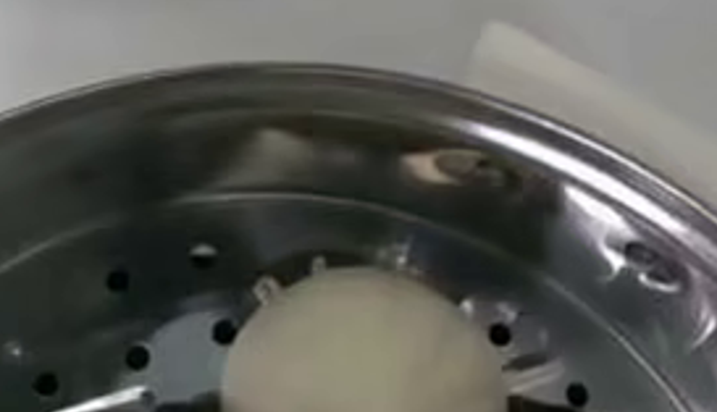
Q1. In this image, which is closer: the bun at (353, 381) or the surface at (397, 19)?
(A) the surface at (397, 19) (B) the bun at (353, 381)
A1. B

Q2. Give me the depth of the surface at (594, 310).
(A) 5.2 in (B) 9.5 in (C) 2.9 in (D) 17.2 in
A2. B

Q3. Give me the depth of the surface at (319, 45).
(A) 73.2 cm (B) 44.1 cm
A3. B

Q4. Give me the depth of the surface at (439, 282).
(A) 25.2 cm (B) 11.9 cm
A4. A

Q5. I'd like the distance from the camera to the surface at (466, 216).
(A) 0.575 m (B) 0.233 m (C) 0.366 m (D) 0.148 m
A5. B

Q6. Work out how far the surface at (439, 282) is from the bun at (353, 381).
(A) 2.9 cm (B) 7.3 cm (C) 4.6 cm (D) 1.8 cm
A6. C

